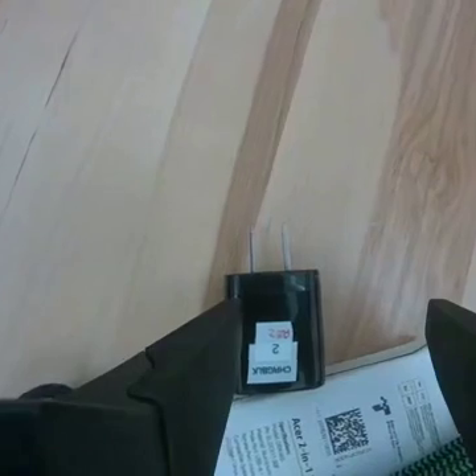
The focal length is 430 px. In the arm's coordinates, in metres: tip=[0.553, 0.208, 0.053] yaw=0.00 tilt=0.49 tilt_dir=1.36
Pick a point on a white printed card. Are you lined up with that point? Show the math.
White printed card: pixel (360, 423)
Going straight down, the gripper lands at: (318, 308)
Error right in the picture ~ 0.017 m
Error up in the picture ~ -0.041 m
Picture right, in the arm's axes = (cos(yaw), sin(yaw)) = (cos(0.00), sin(0.00)) = (1.000, 0.000)
Picture up, in the arm's axes = (-sin(yaw), cos(yaw)) = (0.000, 1.000)
Move = error right * picture right + error up * picture up = 0.017 * (1.000, 0.000) + (-0.041) * (0.000, 1.000) = (0.017, -0.041) m
Goal = tip + move = (0.553, 0.208) + (0.017, -0.041) = (0.570, 0.167) m
Length of the move = sqrt(0.017**2 + (-0.041)**2) = 0.044 m
Lined up (within 0.02 m)? 0.044 >= 0.02, so no
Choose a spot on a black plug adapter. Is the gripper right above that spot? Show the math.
Black plug adapter: pixel (274, 332)
Going straight down, the gripper lands at: (318, 308)
Error right in the picture ~ -0.014 m
Error up in the picture ~ -0.008 m
Picture right, in the arm's axes = (cos(yaw), sin(yaw)) = (cos(0.00), sin(0.00)) = (1.000, 0.000)
Picture up, in the arm's axes = (-sin(yaw), cos(yaw)) = (0.000, 1.000)
Move = error right * picture right + error up * picture up = -0.014 * (1.000, 0.000) + (-0.008) * (0.000, 1.000) = (-0.014, -0.008) m
Goal = tip + move = (0.553, 0.208) + (-0.014, -0.008) = (0.539, 0.200) m
Length of the move = sqrt((-0.014)**2 + (-0.008)**2) = 0.016 m
Lined up (within 0.02 m)? 0.016 < 0.02, so yes
